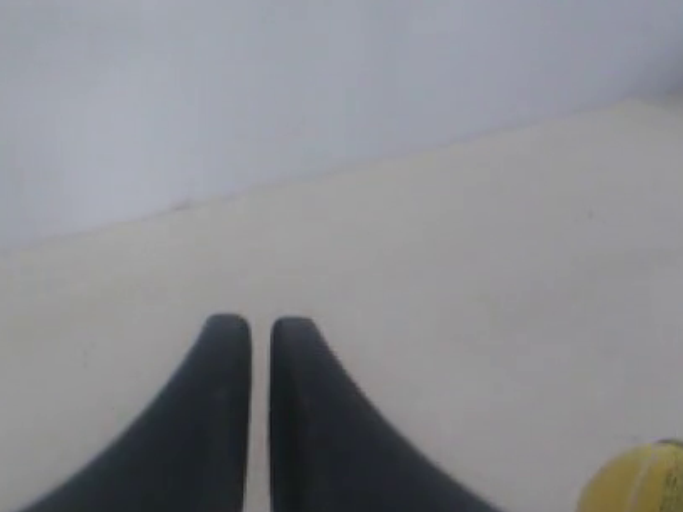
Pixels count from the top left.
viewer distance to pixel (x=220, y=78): 62.2 cm.
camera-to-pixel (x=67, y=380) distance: 48.2 cm.
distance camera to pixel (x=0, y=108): 52.4 cm.
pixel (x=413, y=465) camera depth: 8.0 cm.
